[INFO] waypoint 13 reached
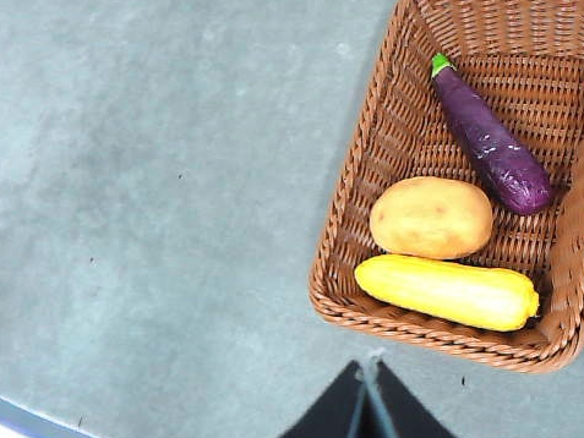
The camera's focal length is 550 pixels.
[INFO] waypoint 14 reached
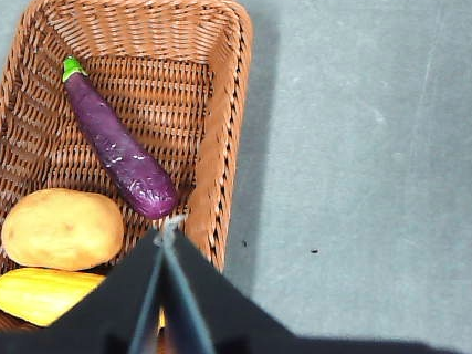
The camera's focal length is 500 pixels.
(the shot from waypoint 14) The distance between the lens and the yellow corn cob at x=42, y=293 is 0.349 m.
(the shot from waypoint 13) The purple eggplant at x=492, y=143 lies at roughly 0.401 m from the camera.
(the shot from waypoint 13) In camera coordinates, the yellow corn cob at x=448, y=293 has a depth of 0.377 m.
